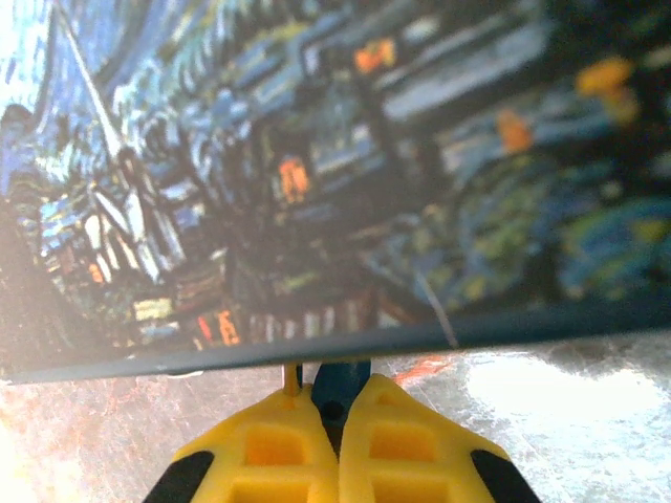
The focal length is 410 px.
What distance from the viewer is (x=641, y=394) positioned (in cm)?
8.7

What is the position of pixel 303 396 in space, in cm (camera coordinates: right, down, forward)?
(-0.7, 3.0, 8.4)

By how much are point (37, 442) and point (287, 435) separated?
0.464 meters

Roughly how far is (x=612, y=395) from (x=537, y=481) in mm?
34

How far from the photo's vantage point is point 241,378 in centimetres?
17.1

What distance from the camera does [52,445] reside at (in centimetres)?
36.8

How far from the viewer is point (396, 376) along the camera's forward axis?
12.4cm

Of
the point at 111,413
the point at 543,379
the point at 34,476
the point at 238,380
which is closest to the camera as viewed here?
the point at 543,379

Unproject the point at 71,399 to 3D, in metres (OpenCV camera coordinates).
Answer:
(-0.201, 0.114, 0.305)

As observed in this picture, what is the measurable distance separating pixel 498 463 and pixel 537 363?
4.4cm

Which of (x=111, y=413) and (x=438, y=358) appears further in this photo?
(x=111, y=413)

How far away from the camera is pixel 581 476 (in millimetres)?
100

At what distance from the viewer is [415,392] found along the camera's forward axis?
121 millimetres

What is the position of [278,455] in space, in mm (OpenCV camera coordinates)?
(-11, 36, 70)

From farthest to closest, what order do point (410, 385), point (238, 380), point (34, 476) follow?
point (34, 476) → point (238, 380) → point (410, 385)

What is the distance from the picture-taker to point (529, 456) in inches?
4.17

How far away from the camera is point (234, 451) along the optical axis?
0.207 ft

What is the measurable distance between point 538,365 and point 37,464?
52.3cm

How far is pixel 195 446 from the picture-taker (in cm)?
6.5

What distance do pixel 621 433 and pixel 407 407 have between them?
54 millimetres

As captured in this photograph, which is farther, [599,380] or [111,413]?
[111,413]

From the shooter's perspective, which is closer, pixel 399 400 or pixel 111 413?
pixel 399 400
